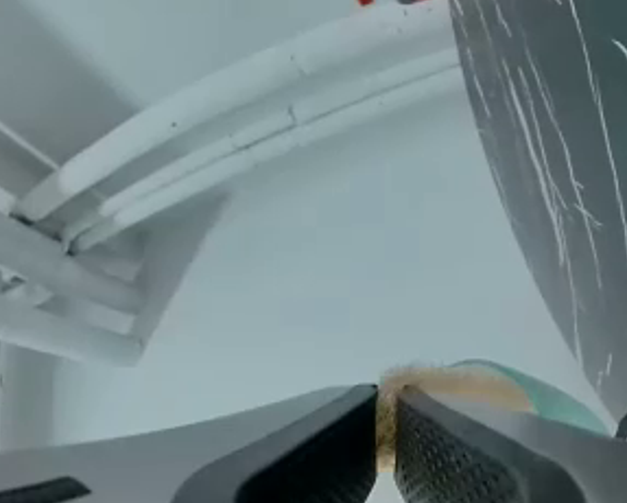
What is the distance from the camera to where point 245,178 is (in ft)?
4.135

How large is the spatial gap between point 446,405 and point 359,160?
1030 mm

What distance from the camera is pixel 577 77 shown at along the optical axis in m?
0.207

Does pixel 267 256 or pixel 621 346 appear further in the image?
pixel 267 256

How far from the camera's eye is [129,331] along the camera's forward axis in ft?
4.101

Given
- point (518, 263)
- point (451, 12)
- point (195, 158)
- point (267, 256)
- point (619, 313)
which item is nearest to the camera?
point (619, 313)

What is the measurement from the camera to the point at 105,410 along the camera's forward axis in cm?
115.9

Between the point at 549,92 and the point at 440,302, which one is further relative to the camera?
the point at 440,302

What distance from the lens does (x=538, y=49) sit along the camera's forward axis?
9.79 inches

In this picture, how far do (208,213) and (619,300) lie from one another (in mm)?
1275

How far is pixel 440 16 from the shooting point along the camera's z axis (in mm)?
499

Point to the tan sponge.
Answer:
(466, 385)

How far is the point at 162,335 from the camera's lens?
1.154 meters

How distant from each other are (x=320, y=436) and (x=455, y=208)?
33.87 inches

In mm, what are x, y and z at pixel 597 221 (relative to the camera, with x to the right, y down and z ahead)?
(292, -27, 262)

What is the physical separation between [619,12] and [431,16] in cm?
47.2

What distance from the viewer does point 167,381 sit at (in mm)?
1069

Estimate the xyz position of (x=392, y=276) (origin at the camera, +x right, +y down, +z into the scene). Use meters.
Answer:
(0.205, 0.068, 0.848)
